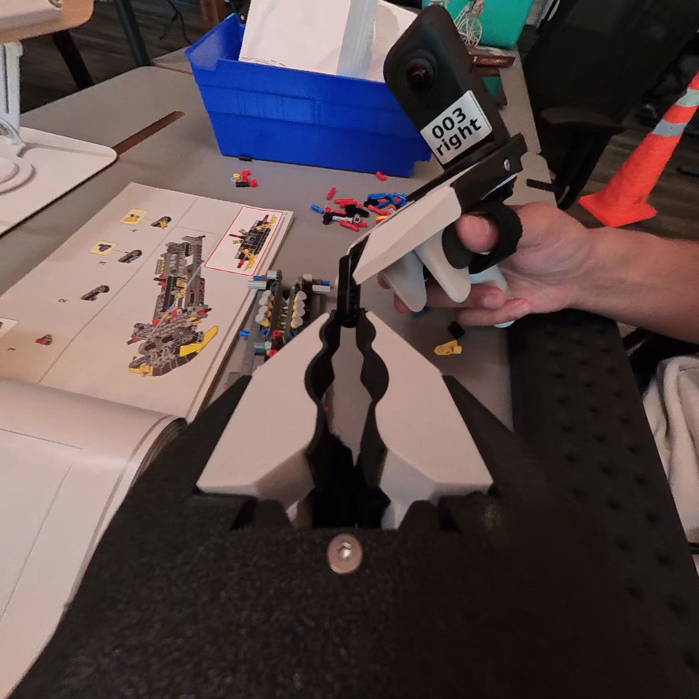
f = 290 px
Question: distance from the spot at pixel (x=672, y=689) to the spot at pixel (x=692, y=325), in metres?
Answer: 0.341 m

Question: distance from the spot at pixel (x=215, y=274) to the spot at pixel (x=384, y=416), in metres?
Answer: 0.256 m

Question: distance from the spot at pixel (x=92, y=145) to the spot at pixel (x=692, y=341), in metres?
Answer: 0.714 m

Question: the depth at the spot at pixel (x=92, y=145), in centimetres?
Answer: 37.8 cm

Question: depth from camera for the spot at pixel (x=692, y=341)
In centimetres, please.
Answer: 28.0 cm

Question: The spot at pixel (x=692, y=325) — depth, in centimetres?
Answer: 25.6 cm

